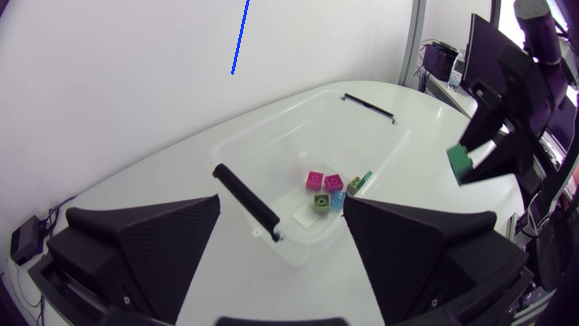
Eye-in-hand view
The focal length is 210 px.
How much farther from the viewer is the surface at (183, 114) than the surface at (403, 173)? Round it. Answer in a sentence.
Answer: Subtracting the depth of the surface at (403, 173) from that of the surface at (183, 114) gives 9 centimeters.
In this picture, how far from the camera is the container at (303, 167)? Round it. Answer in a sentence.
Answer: Looking through the camera, the container at (303, 167) is about 44 centimeters away.
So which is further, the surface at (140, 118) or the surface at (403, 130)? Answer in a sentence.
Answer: Of the surface at (140, 118) and the surface at (403, 130), the one farther from the camera is the surface at (140, 118).
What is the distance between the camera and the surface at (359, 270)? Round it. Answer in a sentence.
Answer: Relative to the camera, the surface at (359, 270) sits at a depth of 29 centimeters.
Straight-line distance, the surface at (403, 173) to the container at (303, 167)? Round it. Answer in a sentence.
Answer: As the crow flies, the surface at (403, 173) to the container at (303, 167) is 26 centimeters.
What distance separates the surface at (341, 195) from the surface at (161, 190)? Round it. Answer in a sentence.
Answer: In the real scene, the surface at (341, 195) and the surface at (161, 190) are separated by 41 centimeters, point to point.
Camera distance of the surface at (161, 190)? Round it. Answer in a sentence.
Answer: Looking through the camera, the surface at (161, 190) is about 43 centimeters away.
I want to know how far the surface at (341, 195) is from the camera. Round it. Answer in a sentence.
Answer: The surface at (341, 195) lies at roughly 39 centimeters from the camera.
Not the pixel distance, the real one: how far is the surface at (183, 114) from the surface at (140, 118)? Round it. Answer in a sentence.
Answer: The distance separating the surface at (183, 114) and the surface at (140, 118) is roughly 13 centimeters.
